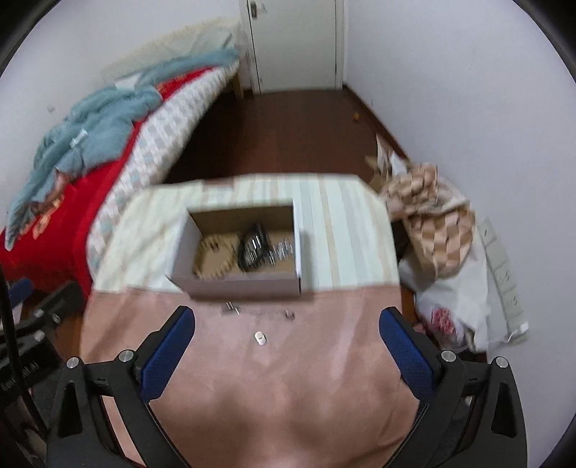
- farther target (pixel (210,193), pixel (329,91)): pixel (329,91)
- Euclidean pixel (329,91)–pixel (370,107) (m): 0.69
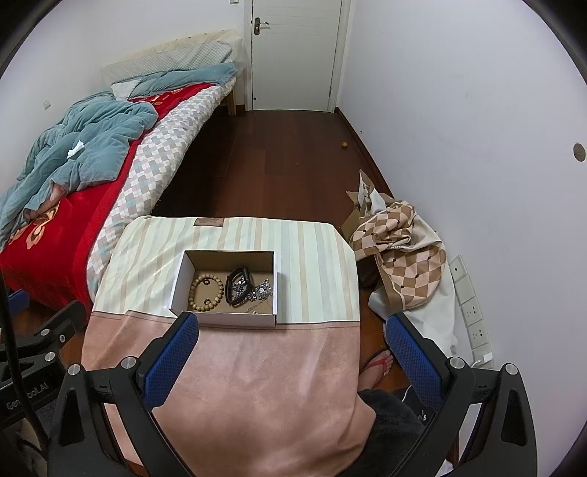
- farther target (pixel (368,362), pixel (269,299)): pixel (368,362)
- Euclidean pixel (272,152)–pixel (455,377) (m): 1.69
